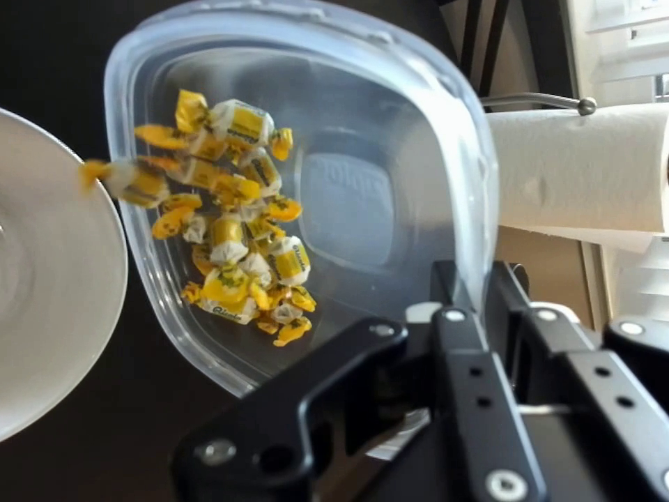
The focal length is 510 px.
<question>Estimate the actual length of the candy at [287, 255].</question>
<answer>1.9cm</answer>
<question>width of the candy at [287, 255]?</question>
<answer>1.4cm</answer>
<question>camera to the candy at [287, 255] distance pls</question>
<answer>19.4cm</answer>
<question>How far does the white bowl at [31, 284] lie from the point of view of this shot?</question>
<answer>30.8cm</answer>
